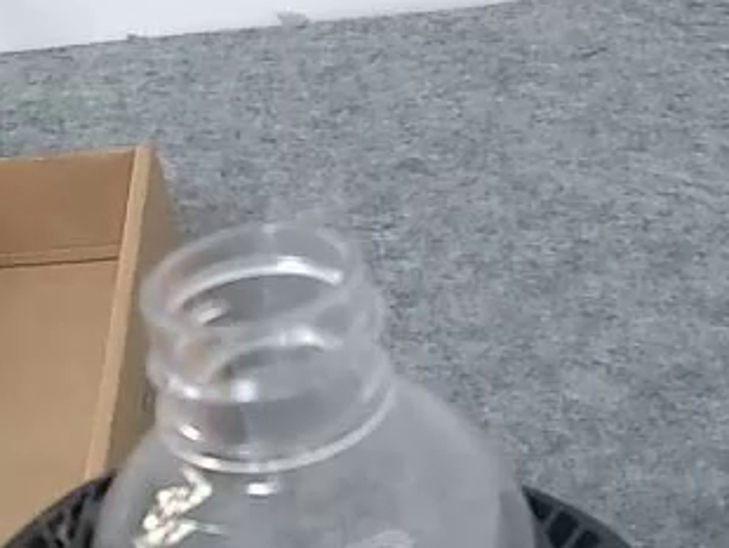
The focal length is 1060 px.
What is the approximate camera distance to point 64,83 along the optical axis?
1.480ft

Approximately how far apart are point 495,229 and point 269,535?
0.930 feet

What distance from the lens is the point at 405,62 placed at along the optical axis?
0.44 meters

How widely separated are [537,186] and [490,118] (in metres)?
0.04

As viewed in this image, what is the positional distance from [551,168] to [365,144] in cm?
7.1

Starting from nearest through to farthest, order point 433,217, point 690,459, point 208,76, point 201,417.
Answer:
point 201,417
point 690,459
point 433,217
point 208,76

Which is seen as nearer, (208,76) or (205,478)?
(205,478)

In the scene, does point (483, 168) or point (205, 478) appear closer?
point (205, 478)

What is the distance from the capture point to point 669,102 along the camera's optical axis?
415 mm

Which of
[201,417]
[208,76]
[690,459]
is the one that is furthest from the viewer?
[208,76]

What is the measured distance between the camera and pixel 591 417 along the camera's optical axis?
32.3 cm

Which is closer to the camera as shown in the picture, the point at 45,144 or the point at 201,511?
the point at 201,511

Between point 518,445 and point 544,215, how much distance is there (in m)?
0.10

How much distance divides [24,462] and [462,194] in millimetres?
179

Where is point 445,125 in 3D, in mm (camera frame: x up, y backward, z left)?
(58, -415, -31)

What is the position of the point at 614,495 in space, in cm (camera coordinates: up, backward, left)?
(-6.3, -30.5, -7.1)

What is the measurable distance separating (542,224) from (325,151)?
0.09m

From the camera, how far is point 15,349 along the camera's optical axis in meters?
0.35

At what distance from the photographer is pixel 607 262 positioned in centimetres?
36.3

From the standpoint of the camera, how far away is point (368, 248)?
375 millimetres

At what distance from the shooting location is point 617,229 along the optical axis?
1.222 ft

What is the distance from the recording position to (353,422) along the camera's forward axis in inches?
4.08

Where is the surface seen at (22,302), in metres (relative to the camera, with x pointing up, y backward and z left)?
(-0.010, -0.361, 0.118)
